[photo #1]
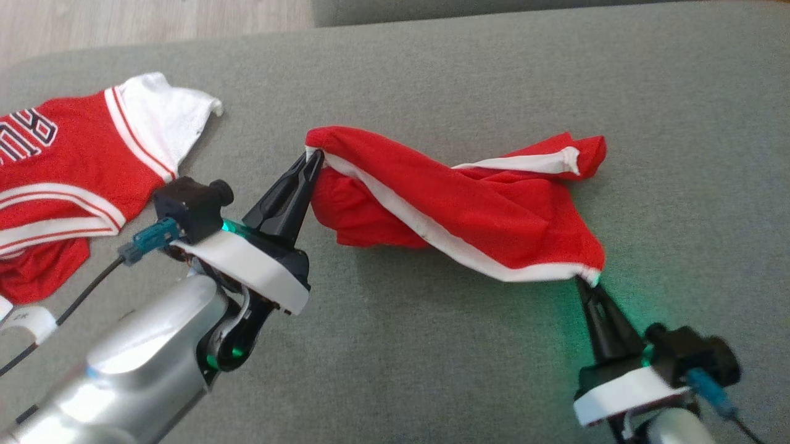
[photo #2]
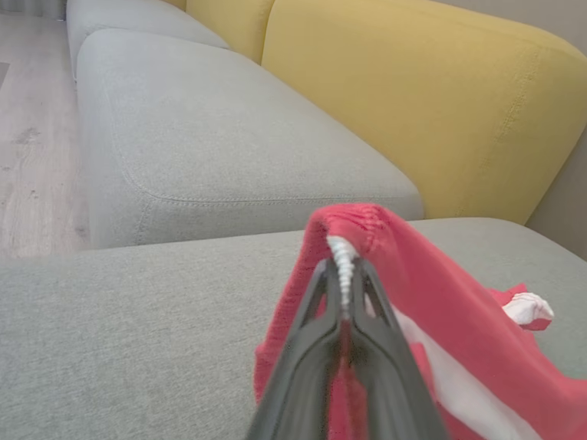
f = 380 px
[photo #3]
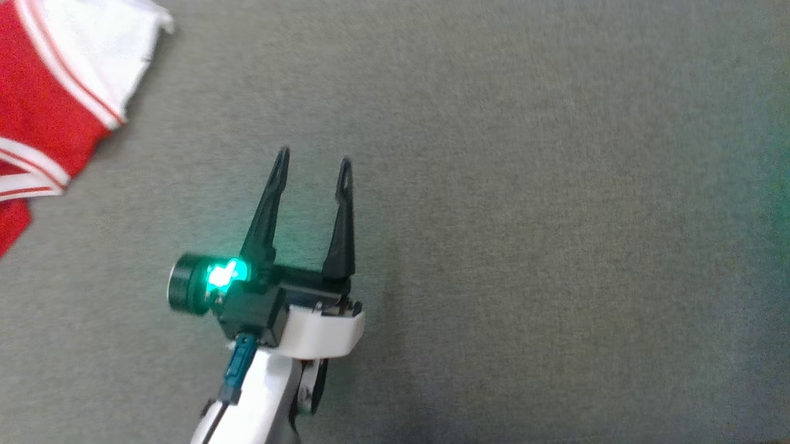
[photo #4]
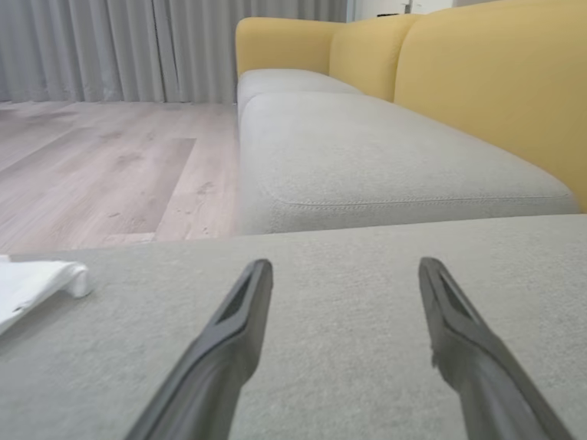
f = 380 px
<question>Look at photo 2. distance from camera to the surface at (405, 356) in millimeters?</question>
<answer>It's 70 millimetres away.</answer>
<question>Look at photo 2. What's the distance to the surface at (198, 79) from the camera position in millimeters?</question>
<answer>The surface at (198, 79) sits about 909 millimetres away.</answer>
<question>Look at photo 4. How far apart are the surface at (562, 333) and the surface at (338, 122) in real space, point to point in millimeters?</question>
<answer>Straight line: 714 millimetres.</answer>
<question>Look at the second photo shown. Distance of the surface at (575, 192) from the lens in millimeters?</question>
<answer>790 millimetres, roughly.</answer>
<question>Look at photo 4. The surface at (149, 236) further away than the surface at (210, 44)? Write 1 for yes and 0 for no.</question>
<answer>0</answer>
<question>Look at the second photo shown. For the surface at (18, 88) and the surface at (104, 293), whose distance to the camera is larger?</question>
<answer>That would be the surface at (18, 88).</answer>
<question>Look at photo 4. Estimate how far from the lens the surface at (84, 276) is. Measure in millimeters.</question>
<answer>248 millimetres from the camera.</answer>
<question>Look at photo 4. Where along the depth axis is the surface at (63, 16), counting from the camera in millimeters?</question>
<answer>The surface at (63, 16) sits about 3086 millimetres away.</answer>
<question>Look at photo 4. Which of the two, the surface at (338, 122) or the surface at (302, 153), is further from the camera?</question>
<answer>The surface at (338, 122) is deeper.</answer>
